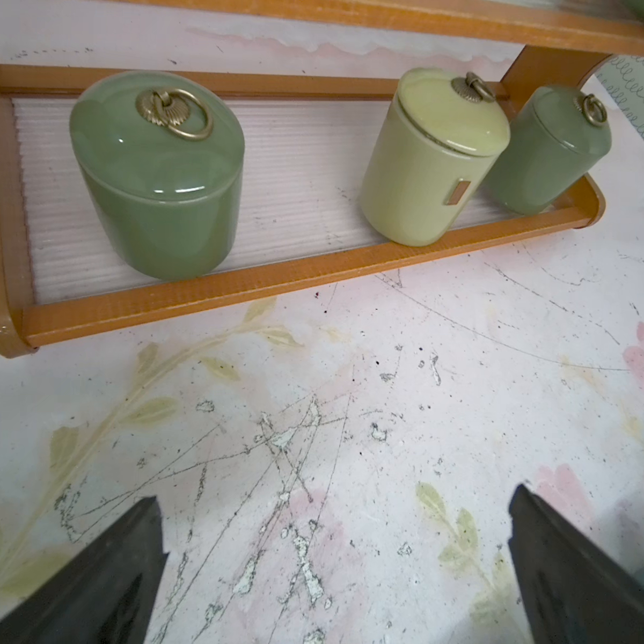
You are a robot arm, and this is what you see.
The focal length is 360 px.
toward the small tan label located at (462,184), the camera-relative depth direction for the sage green canister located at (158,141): farther
With respect to the sage green canister, the small tan label is positioned to the right in the frame.
